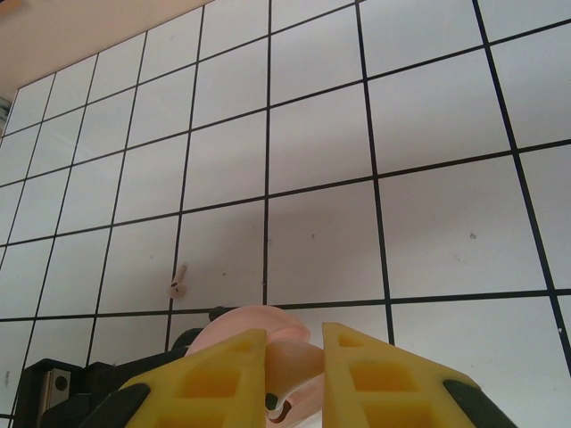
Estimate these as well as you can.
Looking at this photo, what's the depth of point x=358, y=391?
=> About 0.061 meters
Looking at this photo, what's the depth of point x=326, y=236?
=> About 0.290 meters
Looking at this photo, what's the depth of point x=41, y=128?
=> About 0.544 meters
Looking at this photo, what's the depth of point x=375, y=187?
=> About 0.286 meters
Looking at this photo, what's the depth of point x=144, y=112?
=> About 0.445 meters
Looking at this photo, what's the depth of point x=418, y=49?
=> About 0.311 meters
